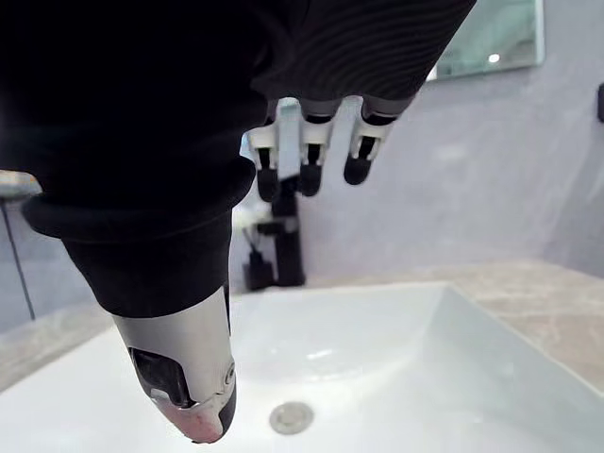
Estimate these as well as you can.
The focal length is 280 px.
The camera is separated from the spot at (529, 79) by 42.9 cm.
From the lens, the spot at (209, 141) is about 4.7 cm away.
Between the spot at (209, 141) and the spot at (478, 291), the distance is 41.4 cm.
